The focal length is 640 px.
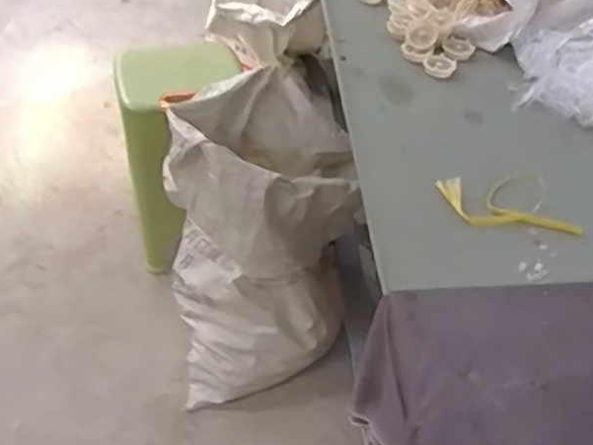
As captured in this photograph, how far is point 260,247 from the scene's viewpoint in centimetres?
115.2

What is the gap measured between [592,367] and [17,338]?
1.280 m

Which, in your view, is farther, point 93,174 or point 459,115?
point 93,174

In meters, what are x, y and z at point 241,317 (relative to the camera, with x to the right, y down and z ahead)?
(-0.105, 0.189, 1.267)

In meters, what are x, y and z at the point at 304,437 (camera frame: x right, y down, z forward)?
(0.017, 0.423, 1.223)

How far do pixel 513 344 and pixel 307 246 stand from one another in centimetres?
60.1

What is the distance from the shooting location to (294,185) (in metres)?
1.145

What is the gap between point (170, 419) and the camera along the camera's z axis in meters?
1.294

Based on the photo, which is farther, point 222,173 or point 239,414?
point 239,414

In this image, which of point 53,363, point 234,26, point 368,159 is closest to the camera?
point 368,159

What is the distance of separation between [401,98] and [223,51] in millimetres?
665

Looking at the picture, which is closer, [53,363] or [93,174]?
[53,363]

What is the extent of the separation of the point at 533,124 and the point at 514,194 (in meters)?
0.194

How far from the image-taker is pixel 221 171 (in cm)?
111.2

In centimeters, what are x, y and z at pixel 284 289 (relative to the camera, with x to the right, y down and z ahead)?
(-1.9, 13.1, 122.9)

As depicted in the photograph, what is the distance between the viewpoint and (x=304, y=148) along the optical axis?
1.285 m

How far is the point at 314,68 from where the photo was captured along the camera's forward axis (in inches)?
75.38

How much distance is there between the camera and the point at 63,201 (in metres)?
1.778

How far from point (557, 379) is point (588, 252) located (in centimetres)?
20.1

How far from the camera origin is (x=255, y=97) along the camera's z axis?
4.061ft

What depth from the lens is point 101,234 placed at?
5.468ft

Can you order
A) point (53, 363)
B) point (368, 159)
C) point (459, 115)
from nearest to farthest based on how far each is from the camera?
point (368, 159) → point (459, 115) → point (53, 363)

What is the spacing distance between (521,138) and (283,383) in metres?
0.697
